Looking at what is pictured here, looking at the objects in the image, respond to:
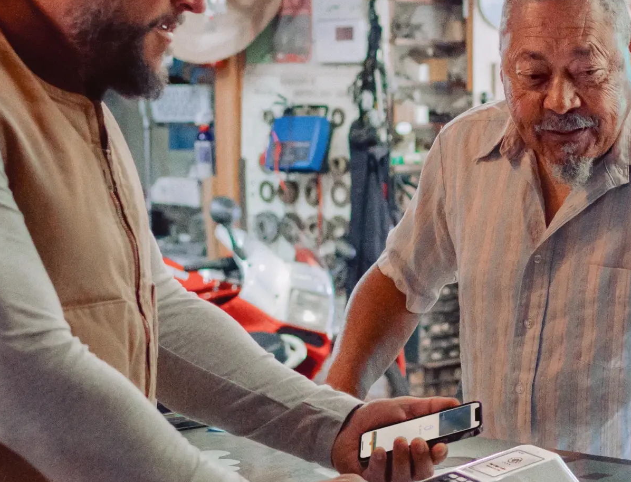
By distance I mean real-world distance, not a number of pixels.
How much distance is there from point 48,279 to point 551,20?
3.73ft

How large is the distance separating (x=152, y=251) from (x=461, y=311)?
2.63 ft

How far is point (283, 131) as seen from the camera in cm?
816

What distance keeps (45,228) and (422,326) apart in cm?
642

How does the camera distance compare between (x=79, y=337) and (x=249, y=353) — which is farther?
(x=249, y=353)

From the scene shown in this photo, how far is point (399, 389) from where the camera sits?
21.8 ft

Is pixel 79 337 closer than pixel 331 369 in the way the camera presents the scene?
Yes

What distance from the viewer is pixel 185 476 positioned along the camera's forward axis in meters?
1.45

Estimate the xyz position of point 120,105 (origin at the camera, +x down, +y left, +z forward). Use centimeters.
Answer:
(-89, 128, 867)

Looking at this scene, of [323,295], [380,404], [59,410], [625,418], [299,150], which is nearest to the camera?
[59,410]

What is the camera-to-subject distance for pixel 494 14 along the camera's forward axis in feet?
28.0

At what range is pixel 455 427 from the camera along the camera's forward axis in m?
1.91

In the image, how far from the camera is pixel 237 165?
8488 millimetres

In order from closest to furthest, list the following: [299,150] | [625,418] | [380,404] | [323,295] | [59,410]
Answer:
[59,410]
[380,404]
[625,418]
[323,295]
[299,150]

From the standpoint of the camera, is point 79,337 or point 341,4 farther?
point 341,4

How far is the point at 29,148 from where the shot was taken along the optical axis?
4.96 feet

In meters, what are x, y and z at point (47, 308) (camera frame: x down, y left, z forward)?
(0.07, 0.29, 1.42)

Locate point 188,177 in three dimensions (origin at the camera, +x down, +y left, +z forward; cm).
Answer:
(-42, 84, 872)

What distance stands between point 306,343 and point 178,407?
3.54m

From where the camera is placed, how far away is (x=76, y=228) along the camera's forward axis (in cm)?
156

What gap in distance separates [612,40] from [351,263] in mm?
5567

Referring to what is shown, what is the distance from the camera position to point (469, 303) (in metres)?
2.46

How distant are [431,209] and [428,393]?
5.57m
